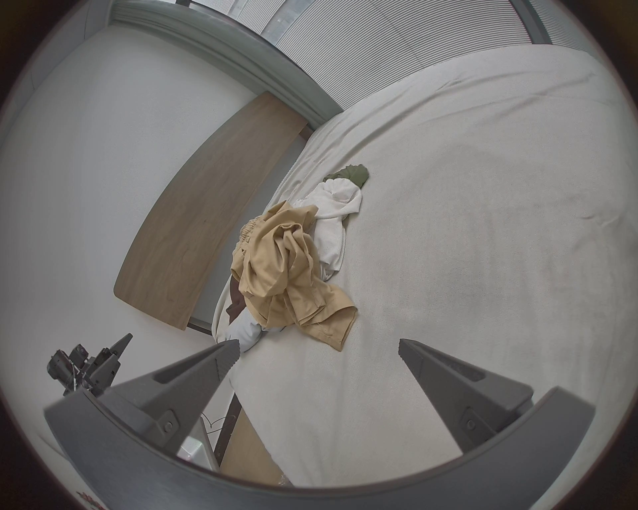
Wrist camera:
How far does the point at x=313, y=361 sit from the point at x=176, y=310?
A) 0.75 meters
B) 1.75 meters
C) 1.15 meters
Answer:
A
How far does the point at x=317, y=383 sit from the point at x=277, y=324?
A) 0.08 meters
B) 0.13 meters
Answer:
B
How far does the point at x=213, y=205 sit from the point at x=434, y=275?
A) 1.46 meters
B) 0.90 meters
Answer:
B
Depth-wise, which is further back, the point at x=317, y=383 or the point at x=185, y=334?
A) the point at x=317, y=383
B) the point at x=185, y=334
Answer:
B
Measured from the camera, is the point at x=313, y=361 farther than the point at x=213, y=205?
A) Yes
B) No
Answer:
B
From the camera, how far is the point at x=277, y=324?
A) 0.77 meters
B) 0.48 meters
C) 0.30 meters
Answer:
C
